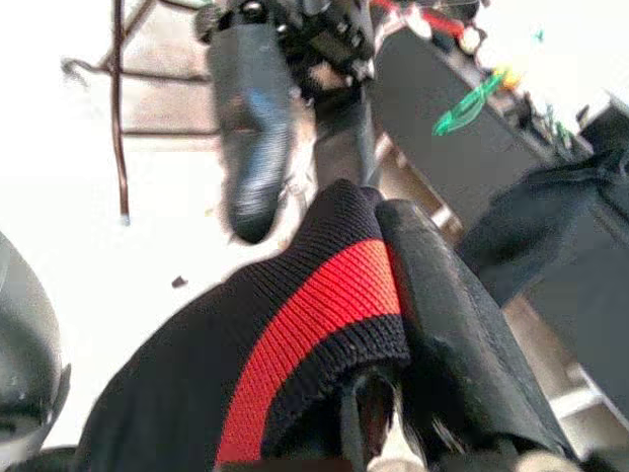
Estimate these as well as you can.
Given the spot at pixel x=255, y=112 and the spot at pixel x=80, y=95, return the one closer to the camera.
the spot at pixel x=255, y=112

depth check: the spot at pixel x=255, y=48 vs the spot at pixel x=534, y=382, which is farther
the spot at pixel x=255, y=48

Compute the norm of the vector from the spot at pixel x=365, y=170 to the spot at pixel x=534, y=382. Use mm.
114 mm

